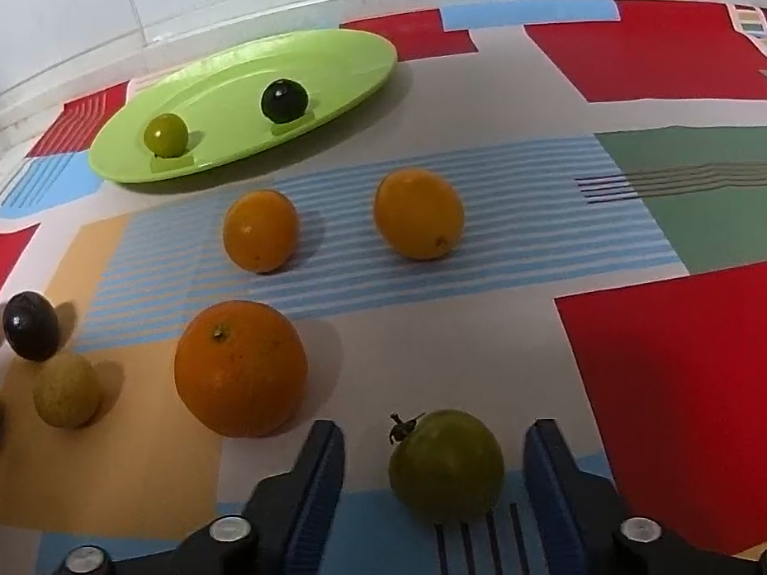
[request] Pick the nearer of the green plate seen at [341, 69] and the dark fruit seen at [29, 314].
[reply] the dark fruit
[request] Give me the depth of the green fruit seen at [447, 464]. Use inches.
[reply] 4 inches
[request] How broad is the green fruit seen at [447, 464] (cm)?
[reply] 3 centimetres
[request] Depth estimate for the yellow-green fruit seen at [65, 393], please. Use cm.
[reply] 14 centimetres
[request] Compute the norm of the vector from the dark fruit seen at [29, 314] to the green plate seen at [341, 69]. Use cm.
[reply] 25 centimetres
